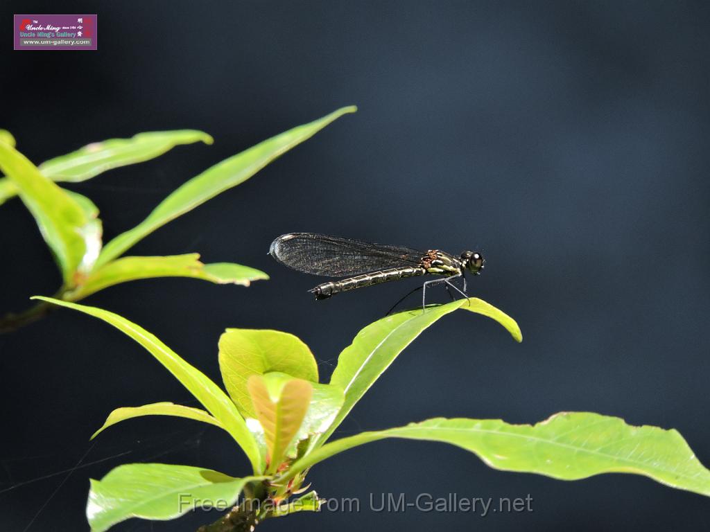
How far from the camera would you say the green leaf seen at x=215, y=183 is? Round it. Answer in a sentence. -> It's roughly 0.16m from the lens.
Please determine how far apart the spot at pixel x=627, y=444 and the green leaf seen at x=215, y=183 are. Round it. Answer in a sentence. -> That's roughly 0.08m.
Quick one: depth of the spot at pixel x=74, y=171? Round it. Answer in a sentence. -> It's about 0.16m away.
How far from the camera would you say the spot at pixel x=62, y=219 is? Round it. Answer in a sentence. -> The spot at pixel x=62, y=219 sits about 0.15m away.
